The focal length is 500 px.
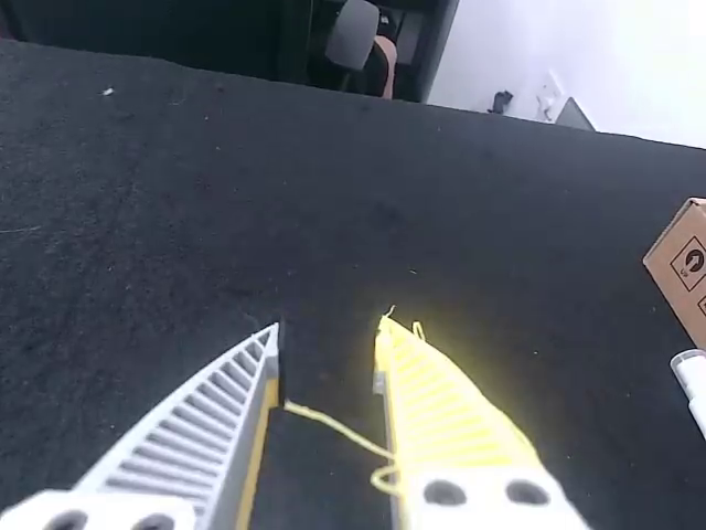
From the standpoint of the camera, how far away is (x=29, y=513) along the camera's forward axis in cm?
6.6

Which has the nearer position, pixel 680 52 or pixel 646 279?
pixel 646 279

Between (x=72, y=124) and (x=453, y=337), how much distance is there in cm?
27.6

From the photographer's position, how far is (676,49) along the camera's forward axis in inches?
41.49

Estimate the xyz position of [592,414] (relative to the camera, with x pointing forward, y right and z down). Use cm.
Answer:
(24.0, 12.0, 7.3)

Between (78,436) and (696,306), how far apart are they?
32.3 cm

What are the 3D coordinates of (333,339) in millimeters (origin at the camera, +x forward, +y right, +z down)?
(244, -3, 38)

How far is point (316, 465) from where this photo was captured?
7.91 inches

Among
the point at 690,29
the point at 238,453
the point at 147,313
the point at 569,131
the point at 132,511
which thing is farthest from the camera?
the point at 690,29

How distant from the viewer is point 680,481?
0.222 meters

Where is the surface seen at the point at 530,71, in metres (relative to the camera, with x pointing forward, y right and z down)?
(1.727, 0.650, -0.648)

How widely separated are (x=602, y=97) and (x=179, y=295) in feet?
4.485

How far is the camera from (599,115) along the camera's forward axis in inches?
51.45

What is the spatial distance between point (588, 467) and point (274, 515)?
0.137 metres

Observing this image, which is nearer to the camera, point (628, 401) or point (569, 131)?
point (628, 401)

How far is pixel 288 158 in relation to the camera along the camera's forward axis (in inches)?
13.37

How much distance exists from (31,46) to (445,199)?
1.112 ft

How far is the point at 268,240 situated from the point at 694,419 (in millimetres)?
236

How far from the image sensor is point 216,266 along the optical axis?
264mm

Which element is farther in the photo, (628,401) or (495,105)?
(495,105)

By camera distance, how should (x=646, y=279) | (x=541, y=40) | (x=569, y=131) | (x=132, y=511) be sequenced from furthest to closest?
(x=541, y=40) → (x=569, y=131) → (x=646, y=279) → (x=132, y=511)

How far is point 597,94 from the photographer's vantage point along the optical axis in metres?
1.330

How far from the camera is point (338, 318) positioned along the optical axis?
0.830 ft
